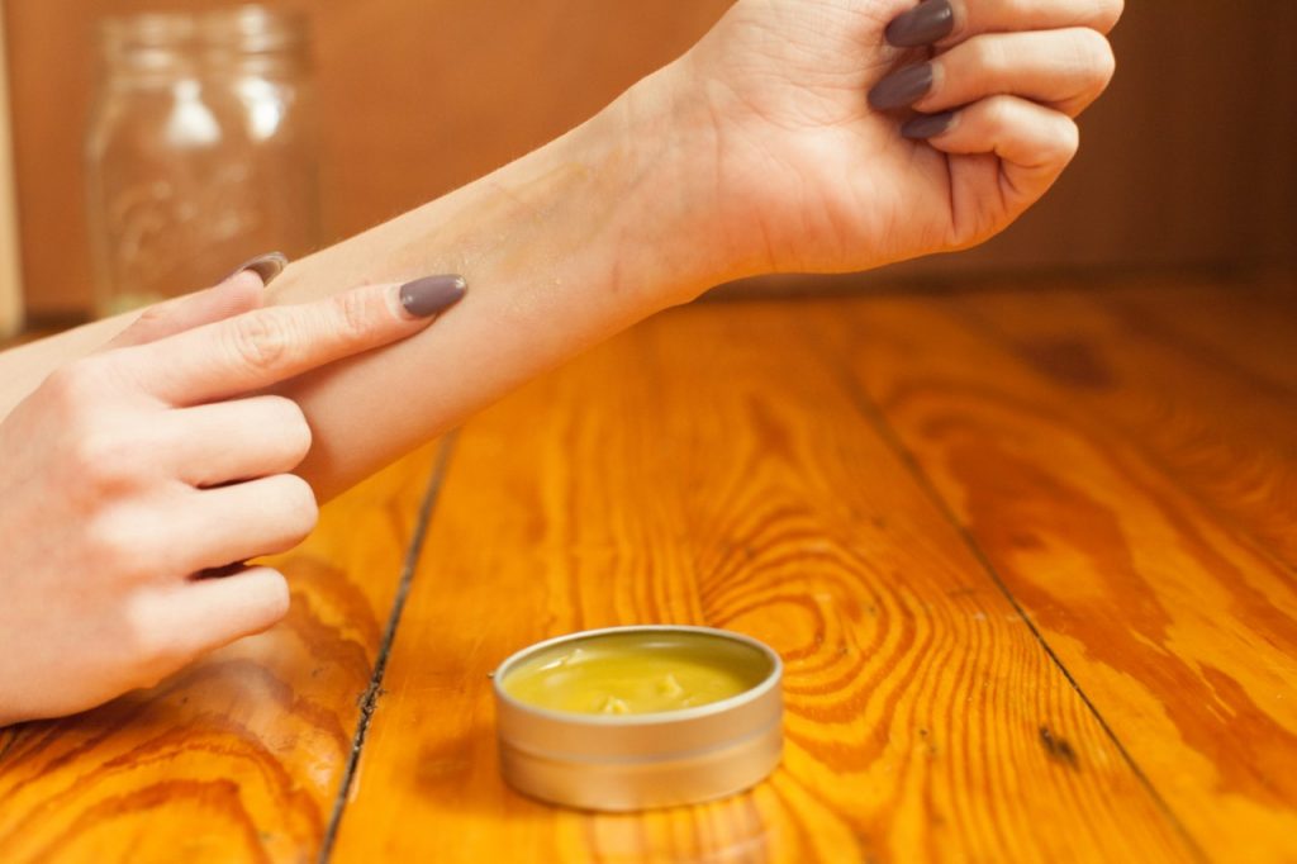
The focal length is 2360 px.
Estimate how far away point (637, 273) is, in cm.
64.4
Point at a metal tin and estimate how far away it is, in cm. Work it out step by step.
Position in the image: (641, 740)
Opposite edges: (500, 750), (780, 726)
Size in the image = √((780 - 500)² + (750 - 726)²) = 281 px
True size ≈ 6.5 cm
Depth = focal length · true size / size in the image = 2360 · 6.5 / 281 = 54.6 cm
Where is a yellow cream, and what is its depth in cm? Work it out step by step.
Position in the image: (636, 673)
Opposite edges: (500, 684), (768, 665)
Size in the image = √((768 - 500)² + (684 - 665)²) = 269 px
True size ≈ 6.6 cm
Depth = focal length · true size / size in the image = 2360 · 6.6 / 269 = 57.9 cm
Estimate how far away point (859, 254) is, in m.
0.654
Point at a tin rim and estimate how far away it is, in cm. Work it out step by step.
Position in the image: (650, 715)
Opposite edges: (492, 684), (782, 670)
Size in the image = √((782 - 492)² + (684 - 670)²) = 290 px
True size ≈ 6.8 cm
Depth = focal length · true size / size in the image = 2360 · 6.8 / 290 = 55.3 cm
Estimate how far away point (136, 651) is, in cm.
58.8
